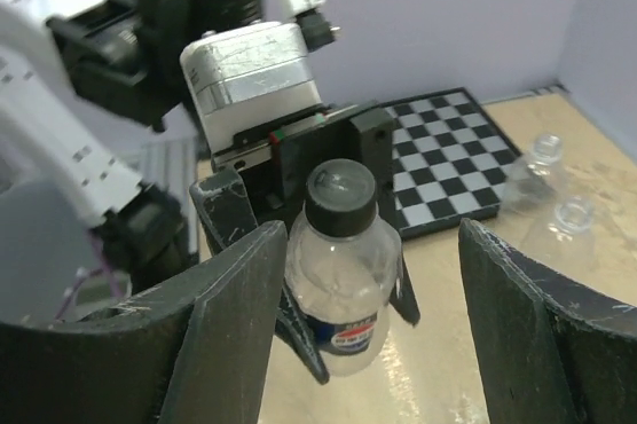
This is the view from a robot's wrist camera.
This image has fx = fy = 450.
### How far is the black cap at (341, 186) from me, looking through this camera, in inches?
7.5

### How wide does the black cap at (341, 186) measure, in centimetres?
2.9

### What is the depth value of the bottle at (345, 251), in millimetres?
200

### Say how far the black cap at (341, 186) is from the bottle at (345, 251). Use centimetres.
3.1

